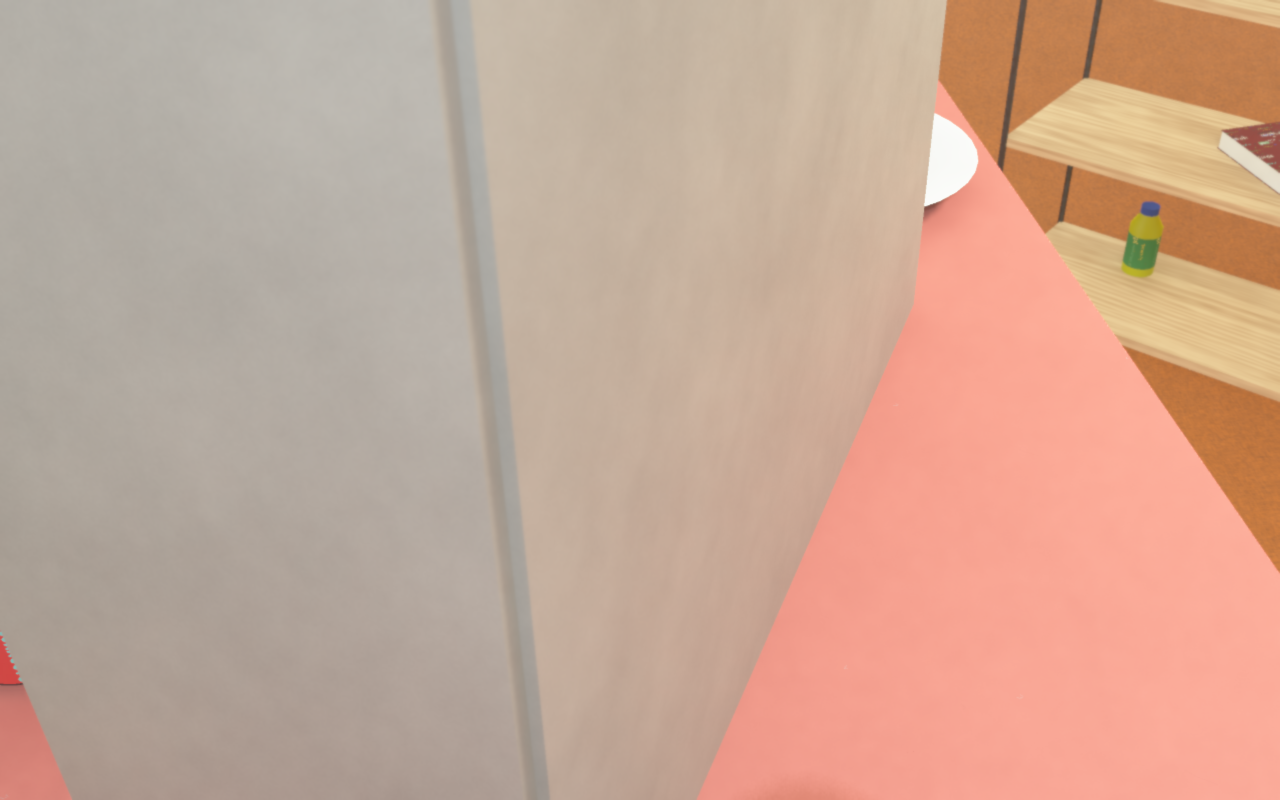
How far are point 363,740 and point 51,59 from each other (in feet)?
0.572

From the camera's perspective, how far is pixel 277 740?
0.354 m

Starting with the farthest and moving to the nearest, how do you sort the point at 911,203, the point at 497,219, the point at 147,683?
1. the point at 911,203
2. the point at 147,683
3. the point at 497,219

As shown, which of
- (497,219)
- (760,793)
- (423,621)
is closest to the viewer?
(497,219)

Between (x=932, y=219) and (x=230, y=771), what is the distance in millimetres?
569

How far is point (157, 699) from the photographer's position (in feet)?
1.196

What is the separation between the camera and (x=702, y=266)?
36.4 cm

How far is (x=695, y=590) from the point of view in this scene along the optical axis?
0.426 m

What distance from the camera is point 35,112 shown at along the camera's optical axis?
0.846 ft

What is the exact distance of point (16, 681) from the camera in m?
0.533

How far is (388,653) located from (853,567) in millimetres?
305

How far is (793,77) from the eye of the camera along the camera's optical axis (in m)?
0.412

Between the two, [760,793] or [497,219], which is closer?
[497,219]

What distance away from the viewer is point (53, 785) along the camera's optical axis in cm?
50.0

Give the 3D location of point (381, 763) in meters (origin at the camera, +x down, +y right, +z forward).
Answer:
(0.090, -0.064, 0.341)

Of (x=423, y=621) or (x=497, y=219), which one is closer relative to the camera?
(x=497, y=219)

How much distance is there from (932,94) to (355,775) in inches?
17.62

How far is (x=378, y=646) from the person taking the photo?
0.314 m

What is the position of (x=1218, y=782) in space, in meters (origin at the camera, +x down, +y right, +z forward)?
(0.135, 0.204, 0.488)

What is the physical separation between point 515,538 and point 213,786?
0.153 m

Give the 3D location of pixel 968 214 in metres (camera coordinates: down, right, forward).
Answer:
(-0.111, 0.196, 0.823)

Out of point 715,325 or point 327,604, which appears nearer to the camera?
point 327,604

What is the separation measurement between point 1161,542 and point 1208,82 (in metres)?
2.755
